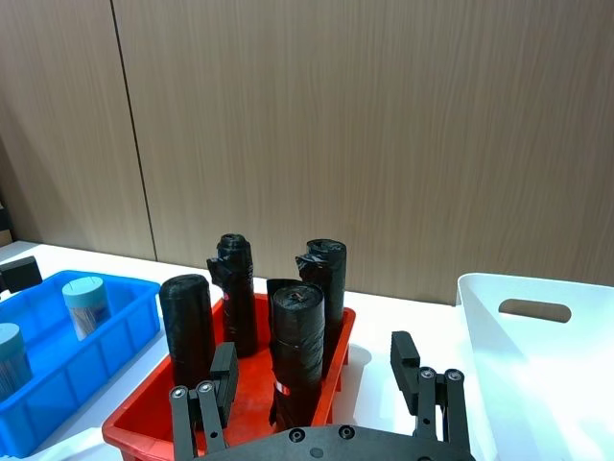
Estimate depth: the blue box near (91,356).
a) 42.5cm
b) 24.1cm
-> a
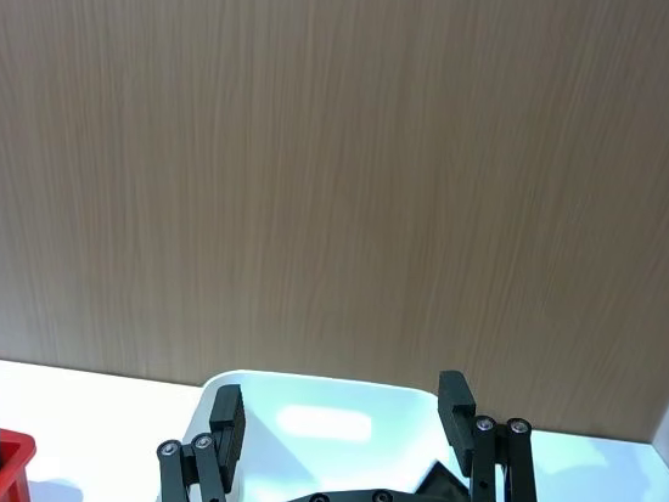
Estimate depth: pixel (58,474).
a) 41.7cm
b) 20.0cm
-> a
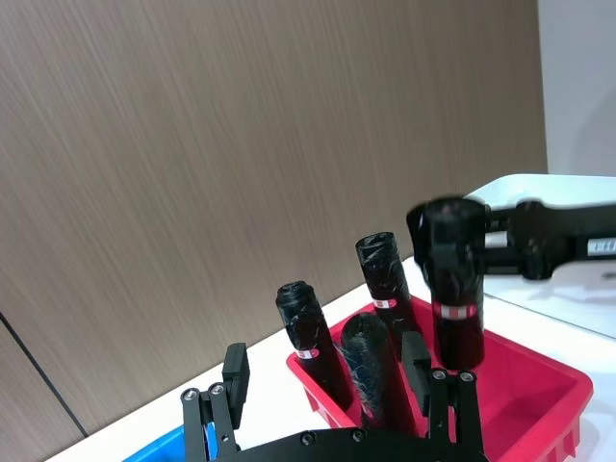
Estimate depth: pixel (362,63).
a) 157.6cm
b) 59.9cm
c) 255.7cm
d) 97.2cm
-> b
